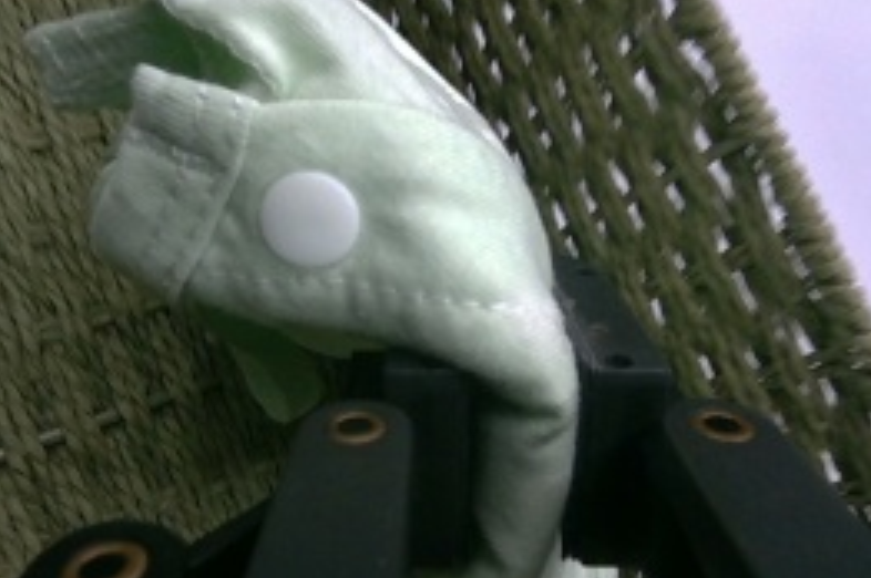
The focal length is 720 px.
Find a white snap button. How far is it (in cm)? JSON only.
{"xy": [307, 217], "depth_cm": 8.2}
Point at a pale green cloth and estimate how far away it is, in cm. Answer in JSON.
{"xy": [364, 247], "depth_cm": 8.2}
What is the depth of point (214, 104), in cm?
8.1
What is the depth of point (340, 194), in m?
0.081
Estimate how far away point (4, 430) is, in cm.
15.7
